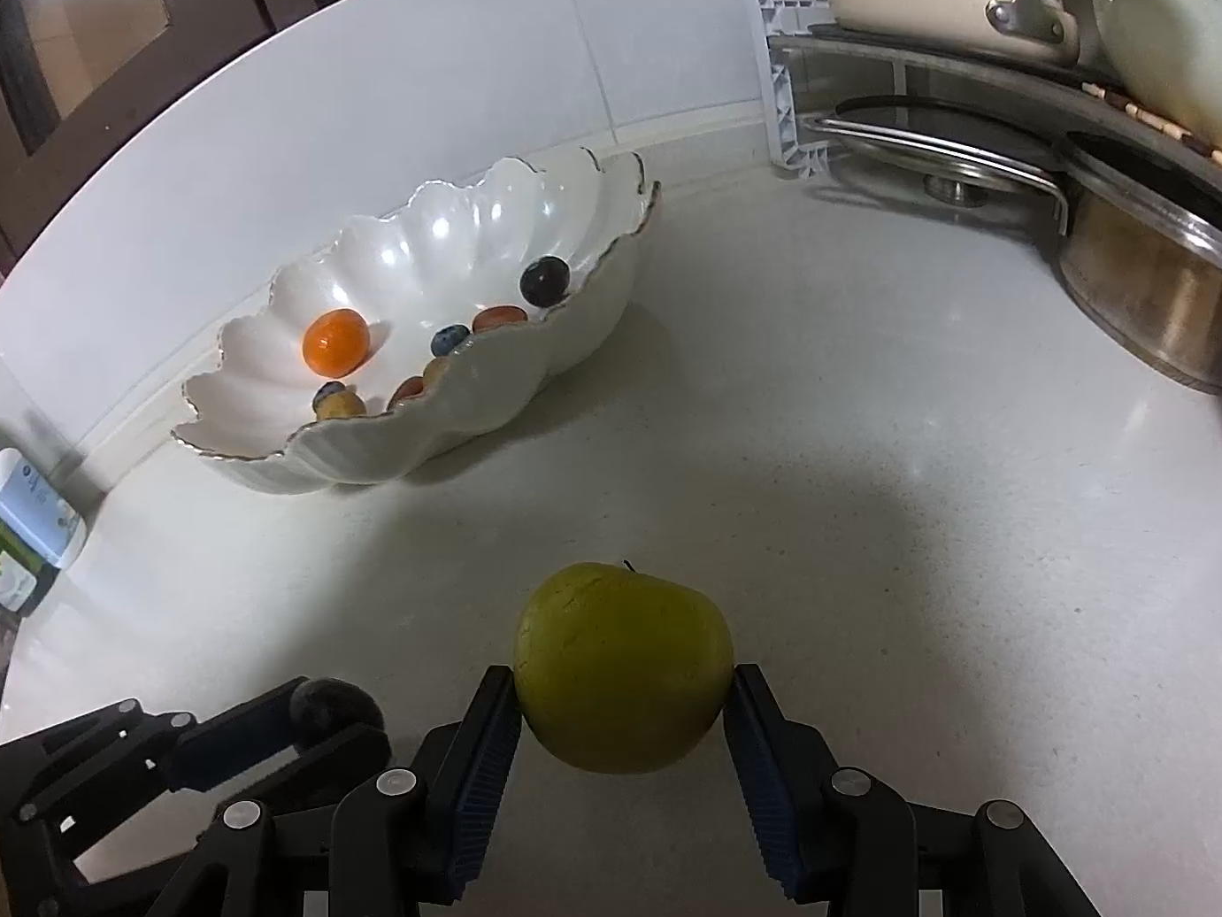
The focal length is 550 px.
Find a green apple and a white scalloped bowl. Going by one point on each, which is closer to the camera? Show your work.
Green apple: pixel (621, 656), depth ≈ 10.1 cm
White scalloped bowl: pixel (419, 268), depth ≈ 33.8 cm
Comparison: 10.1 < 33.8
Answer: green apple
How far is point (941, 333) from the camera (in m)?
0.219
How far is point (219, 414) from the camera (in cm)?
23.8
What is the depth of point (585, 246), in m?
0.278
